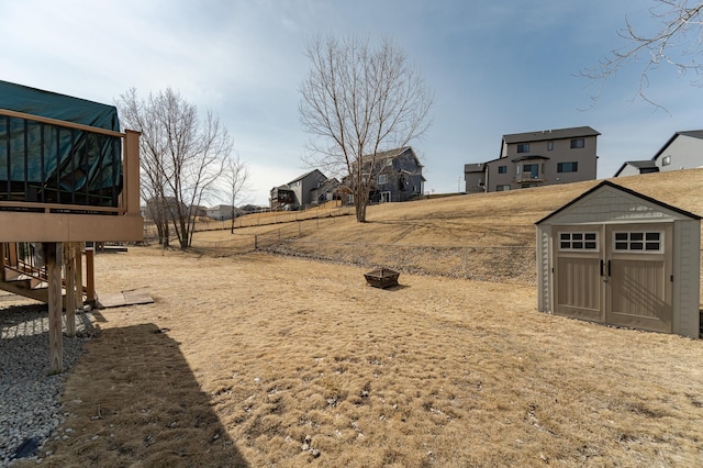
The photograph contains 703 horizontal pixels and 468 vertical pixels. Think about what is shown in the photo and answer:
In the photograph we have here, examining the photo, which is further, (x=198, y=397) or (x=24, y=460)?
(x=198, y=397)

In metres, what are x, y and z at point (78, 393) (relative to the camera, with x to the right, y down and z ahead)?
(-3.33, 1.95, 3.69)

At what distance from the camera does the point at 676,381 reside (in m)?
4.21

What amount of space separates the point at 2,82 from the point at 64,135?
0.77 metres

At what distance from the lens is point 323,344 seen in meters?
5.32

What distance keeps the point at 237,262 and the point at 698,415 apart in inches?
724

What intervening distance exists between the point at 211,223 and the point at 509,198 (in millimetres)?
50584

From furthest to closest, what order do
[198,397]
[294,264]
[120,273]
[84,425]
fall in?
1. [294,264]
2. [120,273]
3. [198,397]
4. [84,425]

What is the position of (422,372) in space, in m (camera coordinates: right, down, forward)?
(1.00, 1.97, 4.28)

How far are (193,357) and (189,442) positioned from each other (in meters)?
2.14

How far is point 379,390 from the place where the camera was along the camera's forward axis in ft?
12.6

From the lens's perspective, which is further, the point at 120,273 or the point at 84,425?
the point at 120,273

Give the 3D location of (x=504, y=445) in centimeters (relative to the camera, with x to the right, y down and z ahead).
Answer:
(147, 202, 289)

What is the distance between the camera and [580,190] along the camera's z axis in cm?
2192

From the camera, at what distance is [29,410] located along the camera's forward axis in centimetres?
330

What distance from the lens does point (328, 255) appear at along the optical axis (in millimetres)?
18375

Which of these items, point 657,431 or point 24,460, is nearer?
point 24,460

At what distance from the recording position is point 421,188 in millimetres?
47781

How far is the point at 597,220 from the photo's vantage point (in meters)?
6.75

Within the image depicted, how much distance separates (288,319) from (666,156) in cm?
5419

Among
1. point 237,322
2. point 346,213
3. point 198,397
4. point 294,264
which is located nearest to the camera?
point 198,397

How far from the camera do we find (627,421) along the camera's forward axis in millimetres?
3285

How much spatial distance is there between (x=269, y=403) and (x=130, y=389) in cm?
188
